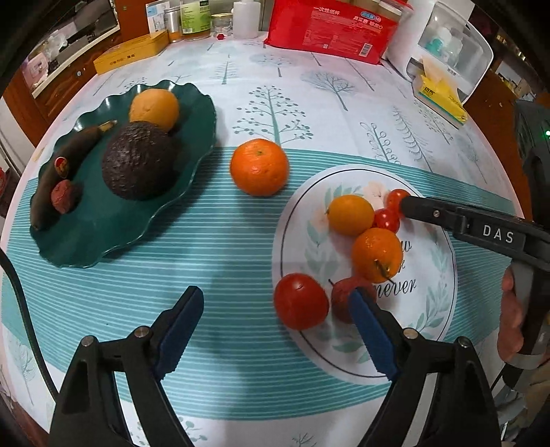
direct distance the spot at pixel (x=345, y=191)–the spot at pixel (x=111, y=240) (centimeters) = 19.8
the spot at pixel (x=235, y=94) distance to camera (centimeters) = 22.3
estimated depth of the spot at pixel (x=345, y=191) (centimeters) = 18.1
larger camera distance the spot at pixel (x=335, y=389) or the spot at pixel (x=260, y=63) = spot at pixel (x=260, y=63)
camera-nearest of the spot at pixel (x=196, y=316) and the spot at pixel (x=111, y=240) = spot at pixel (x=196, y=316)
